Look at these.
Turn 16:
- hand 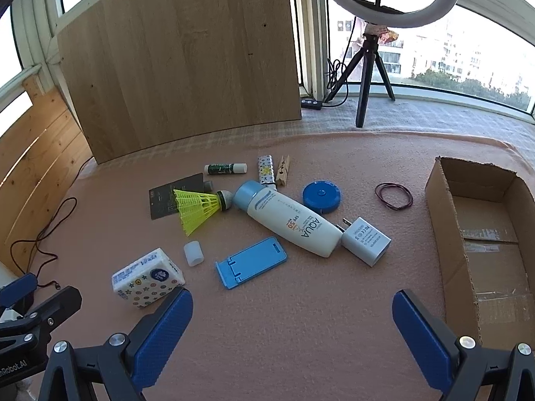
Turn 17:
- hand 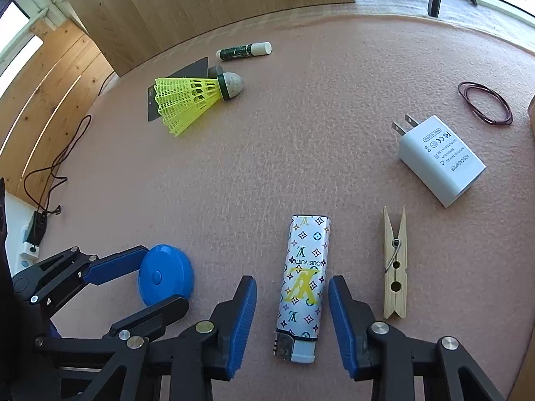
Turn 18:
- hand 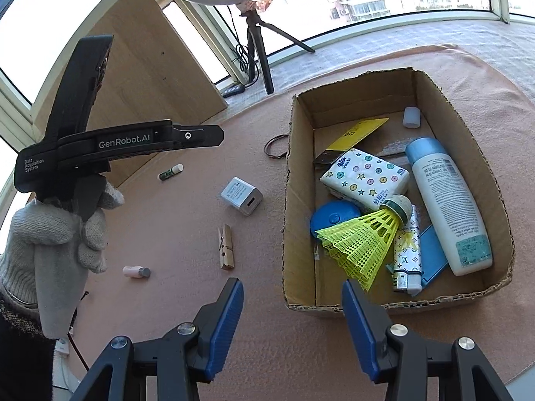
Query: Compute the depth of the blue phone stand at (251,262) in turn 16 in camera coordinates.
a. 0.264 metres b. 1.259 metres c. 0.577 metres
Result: a
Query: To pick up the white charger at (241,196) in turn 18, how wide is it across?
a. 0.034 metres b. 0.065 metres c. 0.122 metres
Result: a
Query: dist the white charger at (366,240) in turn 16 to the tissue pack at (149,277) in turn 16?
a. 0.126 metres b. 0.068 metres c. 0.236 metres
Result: c
